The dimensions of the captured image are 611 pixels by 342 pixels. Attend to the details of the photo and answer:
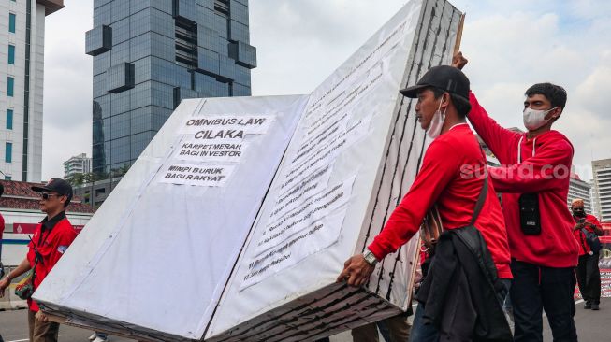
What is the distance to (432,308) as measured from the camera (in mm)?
2105

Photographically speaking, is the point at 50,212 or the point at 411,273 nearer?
the point at 411,273

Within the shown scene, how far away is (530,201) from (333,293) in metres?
1.39

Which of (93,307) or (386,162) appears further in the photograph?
(93,307)

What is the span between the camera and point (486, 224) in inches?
88.4

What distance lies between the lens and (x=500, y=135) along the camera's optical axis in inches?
134

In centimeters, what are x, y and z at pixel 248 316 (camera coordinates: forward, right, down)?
(249, -25, 65)

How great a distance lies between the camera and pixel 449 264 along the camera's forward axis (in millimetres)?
2098

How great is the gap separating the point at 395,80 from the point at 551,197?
1.11m

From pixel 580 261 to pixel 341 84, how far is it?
7.75 metres

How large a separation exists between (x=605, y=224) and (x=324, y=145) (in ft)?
45.6

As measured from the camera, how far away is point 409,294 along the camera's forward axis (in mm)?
2352

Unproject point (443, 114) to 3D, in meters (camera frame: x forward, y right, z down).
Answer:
(2.41, 0.59, -0.24)

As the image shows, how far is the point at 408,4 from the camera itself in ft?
10.5

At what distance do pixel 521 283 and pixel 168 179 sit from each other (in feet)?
7.33

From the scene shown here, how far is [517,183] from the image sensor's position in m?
2.91

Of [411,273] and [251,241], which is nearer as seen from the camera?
[411,273]

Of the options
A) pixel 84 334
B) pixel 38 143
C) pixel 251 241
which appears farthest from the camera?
pixel 38 143

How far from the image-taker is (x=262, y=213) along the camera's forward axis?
10.3 feet

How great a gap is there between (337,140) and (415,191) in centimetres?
83

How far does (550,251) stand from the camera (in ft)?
9.81

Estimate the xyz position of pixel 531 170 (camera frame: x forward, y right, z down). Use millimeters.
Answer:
(2943, 1187, -2)

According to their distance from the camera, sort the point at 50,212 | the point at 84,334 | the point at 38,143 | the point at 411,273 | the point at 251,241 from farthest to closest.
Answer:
the point at 38,143 → the point at 84,334 → the point at 50,212 → the point at 251,241 → the point at 411,273
